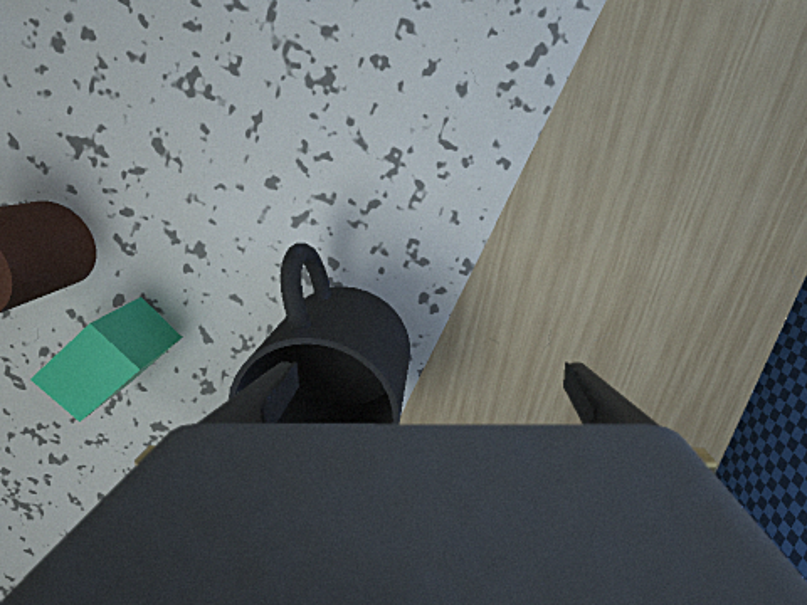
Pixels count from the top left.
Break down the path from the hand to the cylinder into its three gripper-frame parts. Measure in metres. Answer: left: 0.208 meters, up: 0.016 meters, forward: 0.117 meters
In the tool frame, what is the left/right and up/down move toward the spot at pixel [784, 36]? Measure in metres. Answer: right: 0.180 meters, up: 0.123 meters
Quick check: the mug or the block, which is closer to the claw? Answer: the mug
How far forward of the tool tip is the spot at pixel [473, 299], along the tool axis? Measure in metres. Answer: approx. 0.160 meters
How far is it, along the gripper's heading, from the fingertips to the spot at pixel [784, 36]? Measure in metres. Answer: approx. 0.155 meters
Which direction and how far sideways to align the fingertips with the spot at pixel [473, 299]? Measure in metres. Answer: right: 0.023 meters
